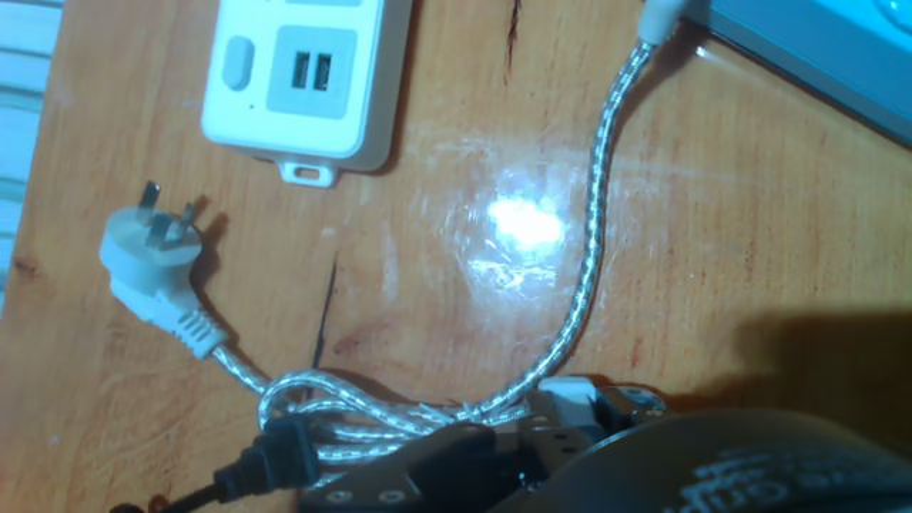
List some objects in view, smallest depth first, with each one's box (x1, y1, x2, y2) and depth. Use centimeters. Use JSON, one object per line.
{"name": "blue power strip", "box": [687, 0, 912, 145], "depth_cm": 19.9}
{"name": "white power strip", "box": [202, 0, 412, 187], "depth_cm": 24.3}
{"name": "coiled power cord", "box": [101, 0, 685, 487], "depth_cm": 25.6}

